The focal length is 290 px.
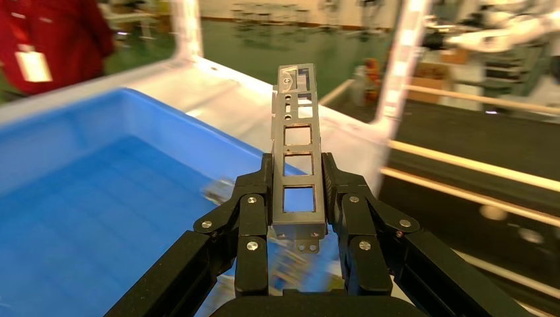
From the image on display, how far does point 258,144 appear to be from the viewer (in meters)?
0.453

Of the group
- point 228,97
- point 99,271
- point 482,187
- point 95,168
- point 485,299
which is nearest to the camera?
point 485,299

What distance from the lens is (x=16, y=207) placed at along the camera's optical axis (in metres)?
0.298

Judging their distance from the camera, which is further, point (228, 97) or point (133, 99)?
point (228, 97)

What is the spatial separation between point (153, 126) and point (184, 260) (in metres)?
0.352

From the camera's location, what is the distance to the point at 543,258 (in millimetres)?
1205

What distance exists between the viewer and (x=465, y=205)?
1458 millimetres

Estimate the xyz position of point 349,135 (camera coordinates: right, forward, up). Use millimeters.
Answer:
(121, 505, 48)

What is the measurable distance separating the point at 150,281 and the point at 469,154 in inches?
48.11

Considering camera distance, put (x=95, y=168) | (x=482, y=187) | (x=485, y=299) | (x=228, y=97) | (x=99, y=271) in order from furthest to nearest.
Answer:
(x=482, y=187) → (x=228, y=97) → (x=95, y=168) → (x=99, y=271) → (x=485, y=299)

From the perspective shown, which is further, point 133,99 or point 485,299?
point 133,99

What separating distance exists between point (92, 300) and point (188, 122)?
0.212 metres

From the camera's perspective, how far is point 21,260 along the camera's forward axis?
10.11 inches

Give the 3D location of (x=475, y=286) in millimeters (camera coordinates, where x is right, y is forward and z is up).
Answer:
(54, 80, -35)

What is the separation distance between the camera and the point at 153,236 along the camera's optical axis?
11.67 inches

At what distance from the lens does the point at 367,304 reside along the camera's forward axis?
69mm

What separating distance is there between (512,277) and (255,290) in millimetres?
1456

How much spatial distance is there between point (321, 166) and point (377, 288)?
0.086 m

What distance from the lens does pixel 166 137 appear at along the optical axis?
1.287ft

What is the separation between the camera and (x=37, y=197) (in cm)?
31.1

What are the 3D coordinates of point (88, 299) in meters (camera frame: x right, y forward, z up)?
(-0.162, 0.241, -0.116)

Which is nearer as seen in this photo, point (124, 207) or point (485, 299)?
point (485, 299)

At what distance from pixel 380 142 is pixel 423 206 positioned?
108.0cm
